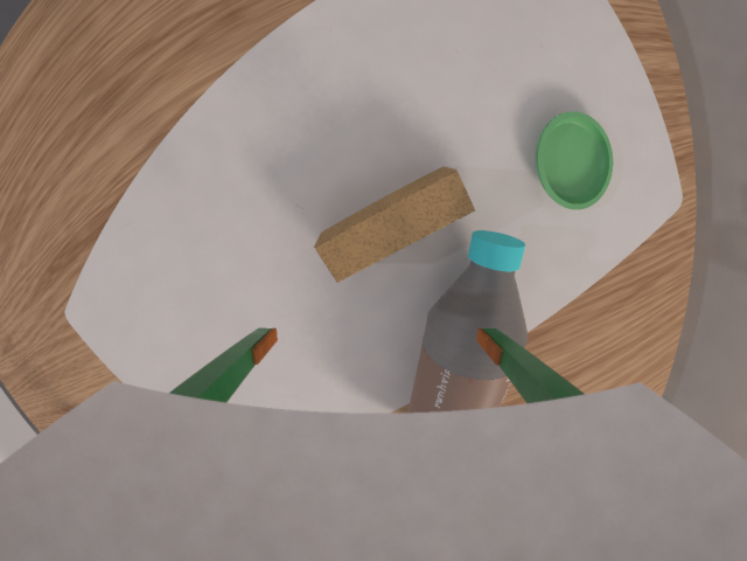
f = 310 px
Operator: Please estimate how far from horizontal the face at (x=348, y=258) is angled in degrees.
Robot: 0°.
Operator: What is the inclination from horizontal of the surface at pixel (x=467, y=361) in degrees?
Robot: 26°.
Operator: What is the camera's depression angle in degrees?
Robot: 66°.
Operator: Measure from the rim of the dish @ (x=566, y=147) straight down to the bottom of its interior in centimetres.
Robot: 0.8 centimeters.
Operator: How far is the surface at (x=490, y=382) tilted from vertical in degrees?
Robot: 84°.
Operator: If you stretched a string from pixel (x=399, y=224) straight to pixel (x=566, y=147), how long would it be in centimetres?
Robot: 12.6 centimeters.
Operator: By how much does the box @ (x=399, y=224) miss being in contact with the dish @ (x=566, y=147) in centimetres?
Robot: 5.3 centimeters.
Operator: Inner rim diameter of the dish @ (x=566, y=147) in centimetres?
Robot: 5.7 centimeters.
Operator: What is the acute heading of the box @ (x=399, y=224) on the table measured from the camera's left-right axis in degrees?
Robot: 29°.
